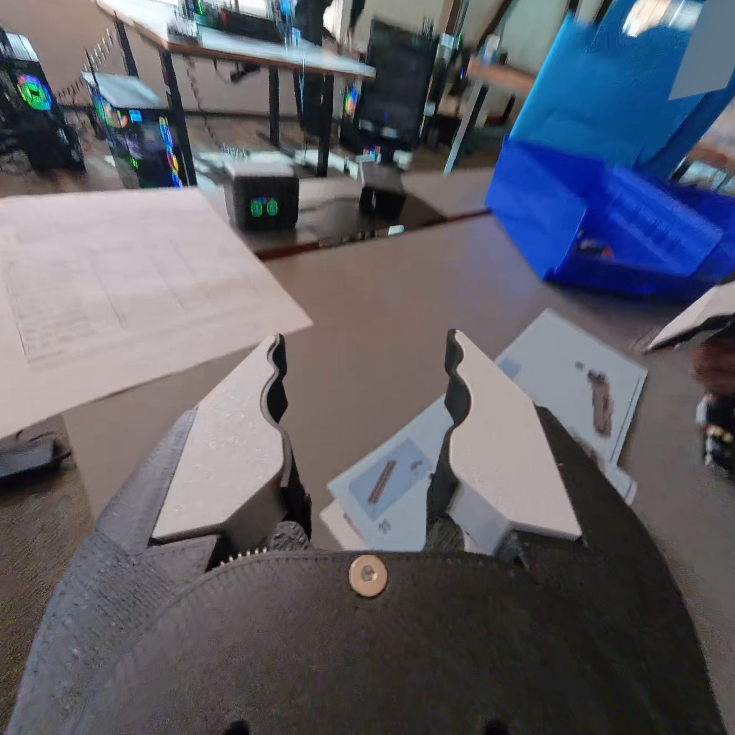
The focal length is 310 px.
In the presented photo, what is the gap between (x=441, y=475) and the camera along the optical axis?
75 millimetres

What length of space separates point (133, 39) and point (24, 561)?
363.5cm

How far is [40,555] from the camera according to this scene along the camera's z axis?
72.6cm

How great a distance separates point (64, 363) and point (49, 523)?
900 mm

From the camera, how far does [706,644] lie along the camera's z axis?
0.181 meters

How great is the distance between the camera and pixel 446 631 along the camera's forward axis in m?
0.044

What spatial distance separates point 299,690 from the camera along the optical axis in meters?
0.039

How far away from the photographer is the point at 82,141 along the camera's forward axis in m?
2.209

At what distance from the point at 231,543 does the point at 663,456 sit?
356 mm

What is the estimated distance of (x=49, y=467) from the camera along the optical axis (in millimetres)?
847

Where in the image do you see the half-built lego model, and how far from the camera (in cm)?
(717, 433), 28.8 cm

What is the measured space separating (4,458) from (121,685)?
4.049ft

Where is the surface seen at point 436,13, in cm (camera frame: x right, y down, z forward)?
(84.2, -431.4, 375.9)

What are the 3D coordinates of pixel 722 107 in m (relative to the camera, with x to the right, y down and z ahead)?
(0.596, -0.436, 0.518)

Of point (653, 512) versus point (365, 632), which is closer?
point (365, 632)

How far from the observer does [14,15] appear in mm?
2005

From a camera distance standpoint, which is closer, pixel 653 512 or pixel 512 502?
pixel 512 502

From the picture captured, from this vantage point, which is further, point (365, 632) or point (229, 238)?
point (229, 238)
